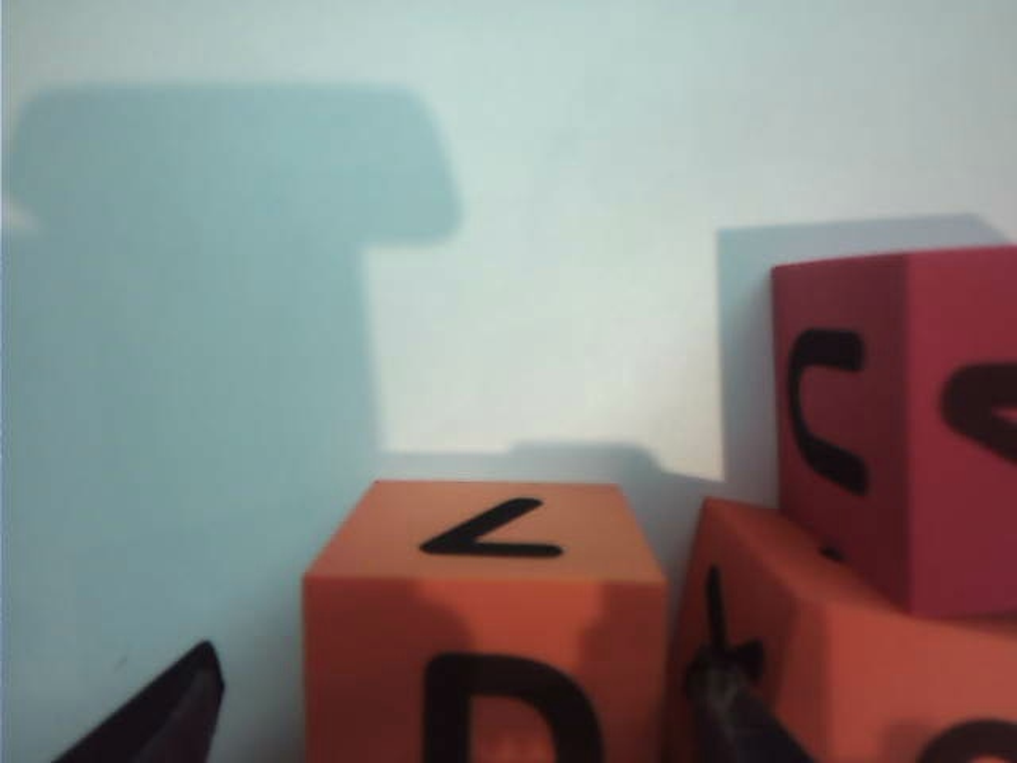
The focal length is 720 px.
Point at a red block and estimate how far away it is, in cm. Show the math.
Position in the image: (895, 348)
Edge pixels: (894, 255), (894, 598)
Apparent size = 598 - 255 = 343 px
Real size ~ 4.8 cm
Depth = focal length * real size / apparent size = 720 * 4.8 / 343 = 10.1 cm
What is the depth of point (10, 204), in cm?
14.2
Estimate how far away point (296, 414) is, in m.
0.147
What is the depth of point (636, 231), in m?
0.144
